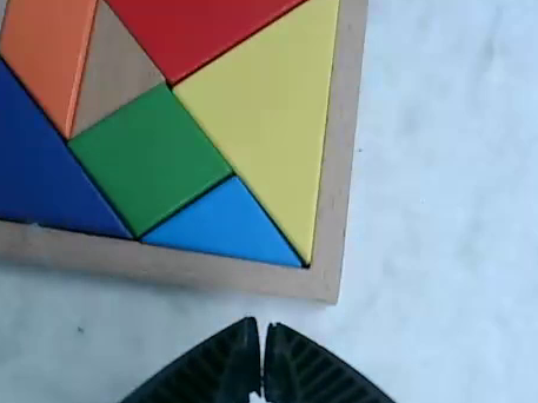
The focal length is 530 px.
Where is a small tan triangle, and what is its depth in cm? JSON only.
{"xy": [113, 80], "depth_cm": 16.6}
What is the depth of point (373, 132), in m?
0.178
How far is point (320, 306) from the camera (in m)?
0.163
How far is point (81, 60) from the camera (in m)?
0.166
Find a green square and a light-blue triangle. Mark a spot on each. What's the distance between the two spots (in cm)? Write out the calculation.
Green square: pixel (147, 154), depth ≈ 16.2 cm
Light-blue triangle: pixel (223, 223), depth ≈ 16.1 cm
Difference across the image ≈ 3.1 cm
Depth difference = 16.2 − 16.1 = 0.1 cm
Straight-line distance = √(difference across the image² + depth difference²) = √(3.1² + 0.1²) = 3.1 cm
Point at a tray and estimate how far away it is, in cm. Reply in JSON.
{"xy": [165, 268], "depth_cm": 16.0}
